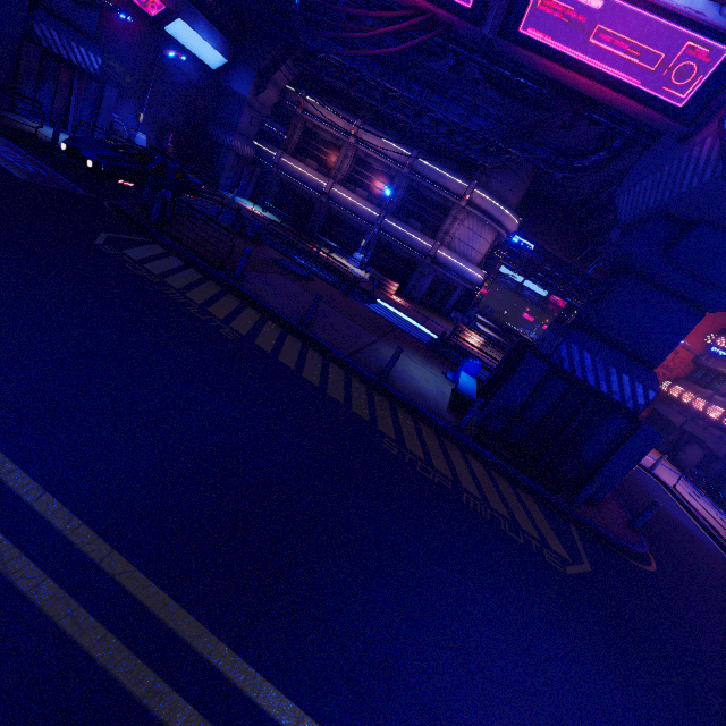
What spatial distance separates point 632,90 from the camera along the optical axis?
769cm

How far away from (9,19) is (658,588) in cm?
2789

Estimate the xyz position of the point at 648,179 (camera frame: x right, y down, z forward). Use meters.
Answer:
(7.48, -4.80, 9.52)

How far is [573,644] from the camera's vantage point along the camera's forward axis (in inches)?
220

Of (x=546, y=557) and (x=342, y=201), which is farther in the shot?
(x=342, y=201)

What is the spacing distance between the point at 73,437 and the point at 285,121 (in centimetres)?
3310

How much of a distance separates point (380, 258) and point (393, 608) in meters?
27.9

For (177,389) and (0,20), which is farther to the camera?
(0,20)

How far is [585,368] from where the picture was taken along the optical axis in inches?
414

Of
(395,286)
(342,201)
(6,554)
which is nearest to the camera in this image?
(6,554)

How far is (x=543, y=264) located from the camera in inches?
1438

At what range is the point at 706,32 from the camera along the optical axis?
21.7 feet

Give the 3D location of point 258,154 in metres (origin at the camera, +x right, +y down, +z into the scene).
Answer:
(-8.72, -17.29, 30.16)

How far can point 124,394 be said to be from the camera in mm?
5289

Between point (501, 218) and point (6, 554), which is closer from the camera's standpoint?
point (6, 554)

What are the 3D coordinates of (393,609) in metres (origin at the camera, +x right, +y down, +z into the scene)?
(0.37, 3.06, 4.51)

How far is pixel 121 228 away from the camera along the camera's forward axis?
10.9 m

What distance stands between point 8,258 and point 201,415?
4955mm

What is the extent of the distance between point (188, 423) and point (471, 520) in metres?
5.44

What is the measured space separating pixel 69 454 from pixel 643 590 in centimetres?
1124

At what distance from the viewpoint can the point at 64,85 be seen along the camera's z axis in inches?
640

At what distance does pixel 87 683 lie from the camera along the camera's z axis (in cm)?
268

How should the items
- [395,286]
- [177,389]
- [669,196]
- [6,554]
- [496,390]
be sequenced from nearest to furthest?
[6,554] < [177,389] < [669,196] < [496,390] < [395,286]
